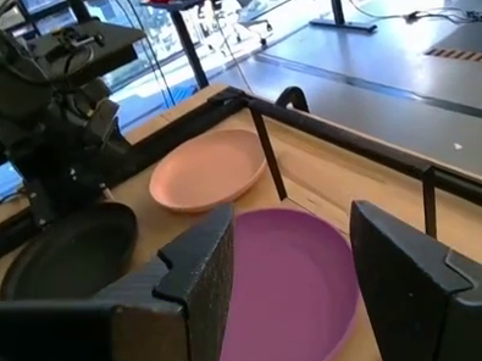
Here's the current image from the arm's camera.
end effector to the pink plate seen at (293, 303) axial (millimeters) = 189
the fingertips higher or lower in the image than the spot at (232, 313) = higher
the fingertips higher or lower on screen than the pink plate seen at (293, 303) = higher
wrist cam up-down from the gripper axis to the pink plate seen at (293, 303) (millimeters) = down: 196
